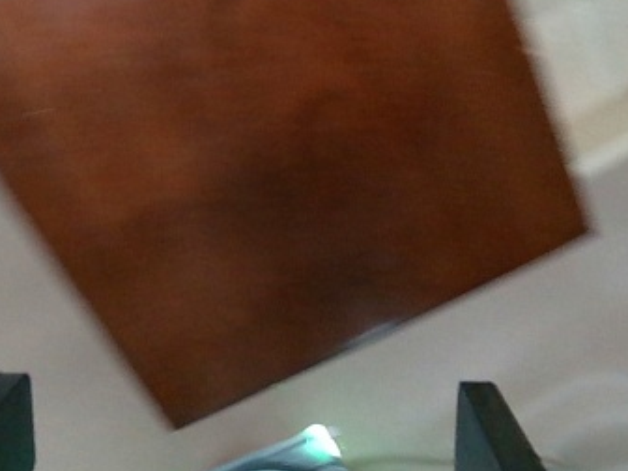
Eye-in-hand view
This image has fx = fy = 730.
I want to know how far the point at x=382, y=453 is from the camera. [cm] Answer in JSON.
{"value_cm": 72.9}
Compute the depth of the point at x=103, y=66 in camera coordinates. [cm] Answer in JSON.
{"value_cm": 31.1}
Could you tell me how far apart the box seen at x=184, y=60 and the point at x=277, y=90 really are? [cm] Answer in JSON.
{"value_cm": 4.5}
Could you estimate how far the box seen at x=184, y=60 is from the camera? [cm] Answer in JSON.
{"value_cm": 31.6}
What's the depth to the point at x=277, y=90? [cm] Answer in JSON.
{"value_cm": 32.9}
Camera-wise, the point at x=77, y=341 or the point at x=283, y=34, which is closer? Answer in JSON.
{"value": "point at x=283, y=34"}
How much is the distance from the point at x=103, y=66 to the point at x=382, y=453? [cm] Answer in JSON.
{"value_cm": 52.9}
